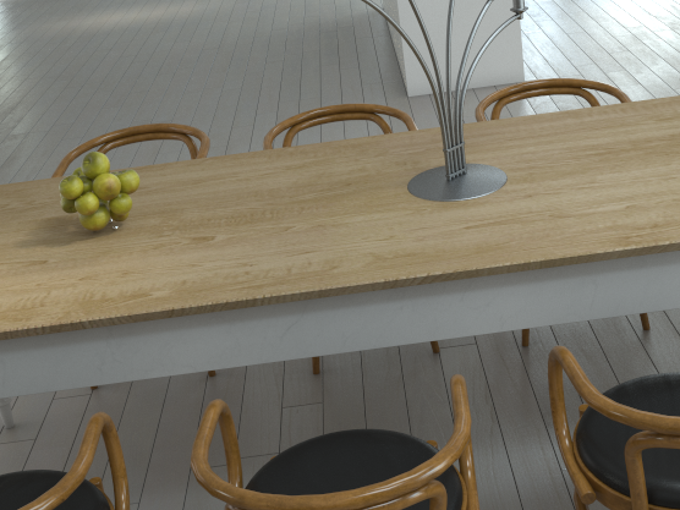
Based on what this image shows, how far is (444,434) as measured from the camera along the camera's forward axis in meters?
3.22

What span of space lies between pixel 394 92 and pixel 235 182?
11.9 feet

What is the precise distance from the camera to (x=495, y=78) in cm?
639

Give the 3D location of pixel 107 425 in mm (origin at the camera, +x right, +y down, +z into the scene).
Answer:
(-480, 349, 2287)

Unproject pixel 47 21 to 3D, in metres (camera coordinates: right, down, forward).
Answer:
(-2.77, -2.21, 10.26)

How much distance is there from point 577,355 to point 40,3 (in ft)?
30.1

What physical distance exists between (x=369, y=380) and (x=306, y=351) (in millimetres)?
1089

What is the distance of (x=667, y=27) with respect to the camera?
7.11 m

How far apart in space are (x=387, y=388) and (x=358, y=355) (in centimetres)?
25

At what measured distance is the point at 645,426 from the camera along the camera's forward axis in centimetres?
192

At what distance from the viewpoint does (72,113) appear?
23.2 ft

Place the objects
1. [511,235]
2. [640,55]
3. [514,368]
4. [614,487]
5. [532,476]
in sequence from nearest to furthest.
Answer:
1. [614,487]
2. [511,235]
3. [532,476]
4. [514,368]
5. [640,55]

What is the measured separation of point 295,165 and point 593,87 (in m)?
1.25

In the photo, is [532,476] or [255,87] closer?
[532,476]

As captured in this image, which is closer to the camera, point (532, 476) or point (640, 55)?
point (532, 476)

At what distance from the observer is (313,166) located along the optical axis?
312 centimetres

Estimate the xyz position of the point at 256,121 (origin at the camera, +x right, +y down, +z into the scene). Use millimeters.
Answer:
(-492, -786, 6367)

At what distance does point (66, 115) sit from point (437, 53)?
2.47 meters

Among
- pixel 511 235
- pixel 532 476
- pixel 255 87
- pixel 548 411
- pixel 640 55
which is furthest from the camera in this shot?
pixel 255 87

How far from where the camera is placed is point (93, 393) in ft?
12.2

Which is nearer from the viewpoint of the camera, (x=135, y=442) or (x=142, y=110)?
(x=135, y=442)

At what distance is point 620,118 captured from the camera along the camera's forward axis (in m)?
3.15

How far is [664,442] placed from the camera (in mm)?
1913
